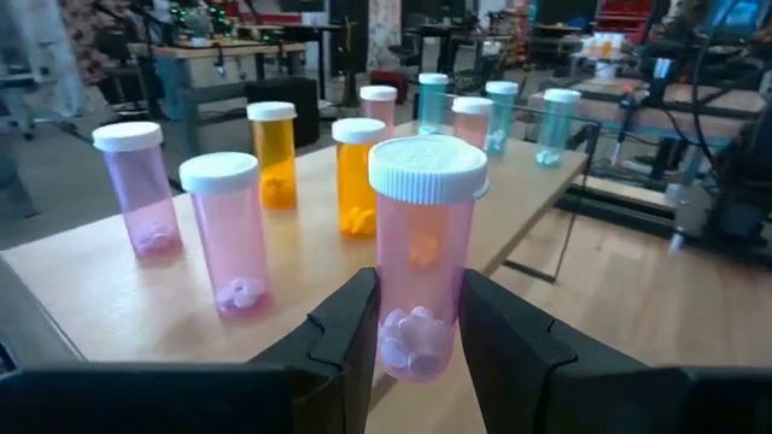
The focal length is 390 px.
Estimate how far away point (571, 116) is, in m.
0.318
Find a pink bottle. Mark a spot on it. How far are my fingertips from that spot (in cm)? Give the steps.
Where the fingertips would meet: pixel (424, 288), depth ≈ 11.0 cm
Pink bottle: pixel (427, 168), depth ≈ 8.1 cm
Forward = object depth − fingertip depth = 8.1 − 11.0 = -2.9 cm
Right of the fingertips ≈ -0.2 cm
Down from the fingertips ≈ -3.0 cm
Total distance = √(forward² + right² + down²) = √((-2.9)² + (-0.2)² + (-3.0)²) = 4.2 cm
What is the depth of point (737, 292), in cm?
42.7
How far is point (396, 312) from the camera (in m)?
0.101
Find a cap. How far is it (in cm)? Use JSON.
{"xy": [221, 172], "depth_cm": 13.3}
